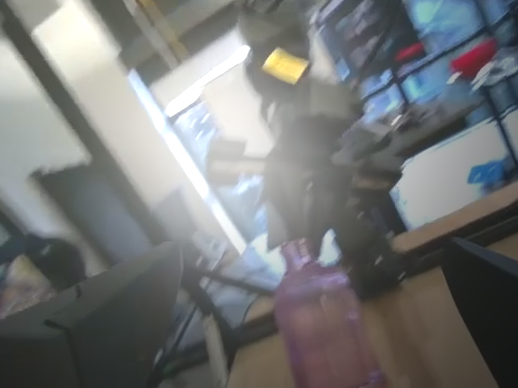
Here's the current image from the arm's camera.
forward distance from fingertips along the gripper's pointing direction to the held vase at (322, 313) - 9.8 cm.
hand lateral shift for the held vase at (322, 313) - 1.8 cm to the right.
